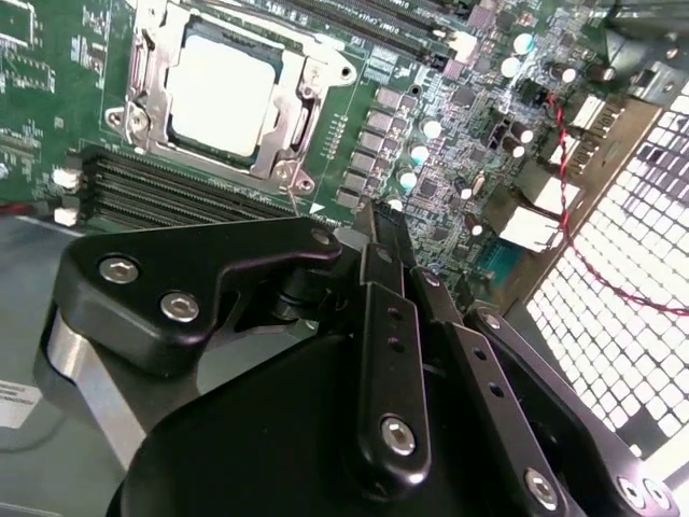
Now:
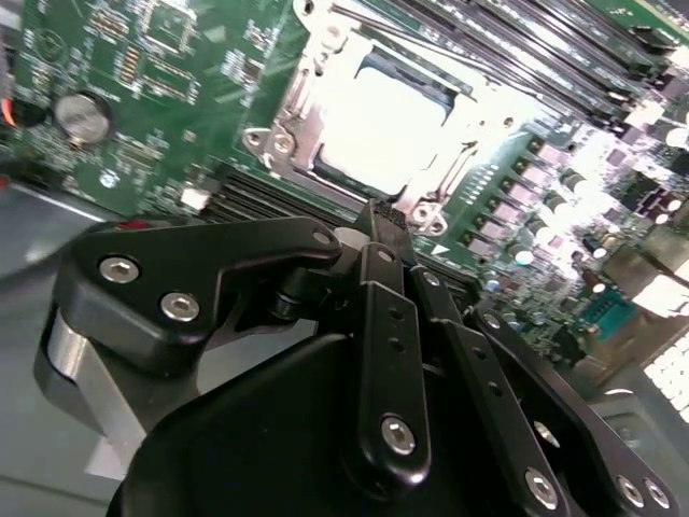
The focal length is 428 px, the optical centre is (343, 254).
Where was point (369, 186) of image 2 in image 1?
[224, 151]
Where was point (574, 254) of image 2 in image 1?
[450, 199]
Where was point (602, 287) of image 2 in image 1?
[479, 228]
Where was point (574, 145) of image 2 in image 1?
[418, 89]
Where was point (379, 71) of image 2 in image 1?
[206, 39]
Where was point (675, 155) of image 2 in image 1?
[523, 87]
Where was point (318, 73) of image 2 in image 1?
[150, 47]
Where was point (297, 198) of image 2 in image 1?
[170, 171]
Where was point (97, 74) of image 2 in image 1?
out of view
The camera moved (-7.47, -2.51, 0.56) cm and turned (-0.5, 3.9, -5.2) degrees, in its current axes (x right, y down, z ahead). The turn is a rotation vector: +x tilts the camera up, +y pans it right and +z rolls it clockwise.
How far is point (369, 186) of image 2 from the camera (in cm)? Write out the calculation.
In image 1: (224, 151)
Lens distortion: small
Corrected for the turn = (224, 151) rotated by (0.5, -3.9, 5.2) degrees = (202, 133)
Disparity in x = 202 - 369 = -167 px
Pixels from centre = 202 - 343 = -141 px
Depth = (focal length · move right - pixels from centre · move ahead) / disparity = (428 · (-7.47) - (-141) · 0.56) / (-167) = (-3197.16 - (-78.96)) / (-167) = -3118.2 / (-167) = 18.7 cm
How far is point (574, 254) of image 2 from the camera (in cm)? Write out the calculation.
In image 1: (450, 199)
Lens distortion: small
Corrected for the turn = (450, 199) rotated by (0.5, -3.9, 5.2) degrees = (424, 205)
Disparity in x = 424 - 574 = -150 px
Pixels from centre = 424 - 343 = 81 px
Depth = (focal length · move right - pixels from centre · move ahead) / disparity = (428 · (-7.47) - 81 · 0.56) / (-150) = (-3197.16 - 45.36) / (-150) = -3242.52 / (-150) = 21.6 cm
